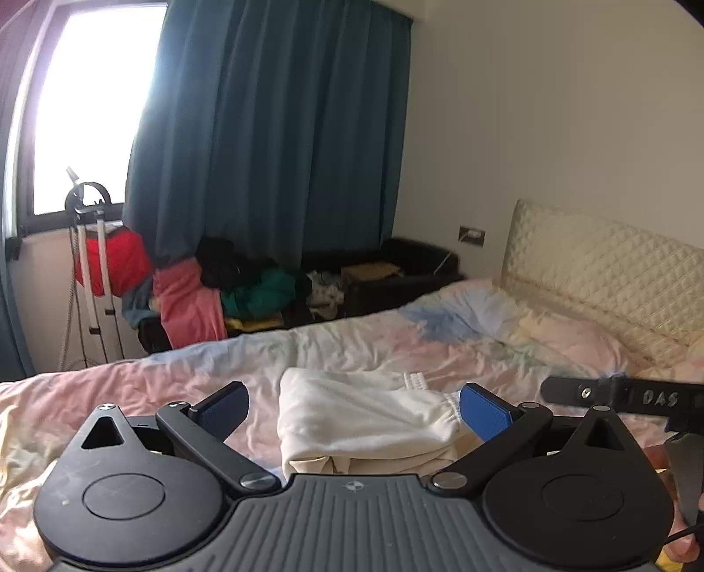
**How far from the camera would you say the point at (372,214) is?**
About 2.1 m

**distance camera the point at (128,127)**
About 1.2 m

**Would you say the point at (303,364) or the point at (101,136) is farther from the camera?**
The point at (101,136)

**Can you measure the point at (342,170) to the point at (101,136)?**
About 1.4 m

